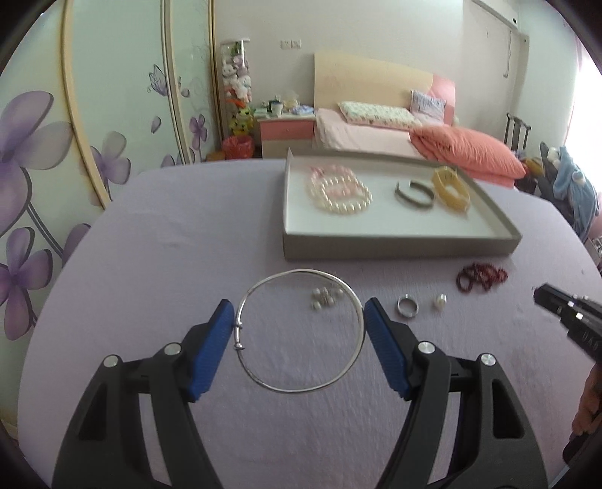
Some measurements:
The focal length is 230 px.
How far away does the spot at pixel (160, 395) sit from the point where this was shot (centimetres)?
Approximately 4.7 centimetres

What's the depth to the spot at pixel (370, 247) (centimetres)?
Approximately 21.4 centimetres

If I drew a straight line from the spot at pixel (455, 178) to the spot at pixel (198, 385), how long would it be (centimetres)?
Approximately 42.3 centimetres

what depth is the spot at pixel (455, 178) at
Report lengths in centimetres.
Approximately 31.6 centimetres

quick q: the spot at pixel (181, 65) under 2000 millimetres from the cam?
Yep

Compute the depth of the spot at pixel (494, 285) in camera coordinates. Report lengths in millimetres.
Approximately 199 millimetres

